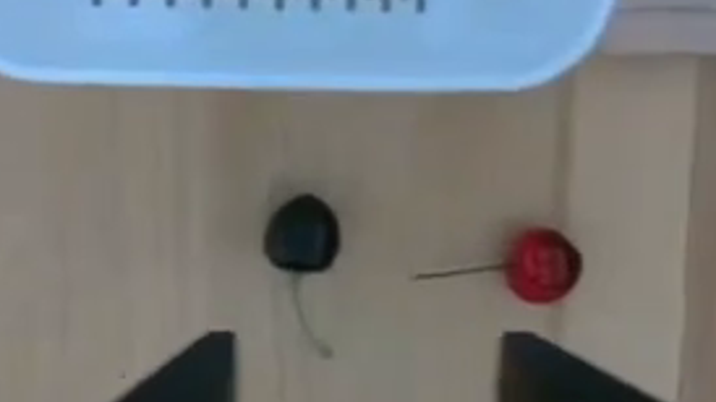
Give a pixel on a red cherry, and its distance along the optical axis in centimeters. (542, 264), 26.3 centimetres
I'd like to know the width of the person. can't see any person
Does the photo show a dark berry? yes
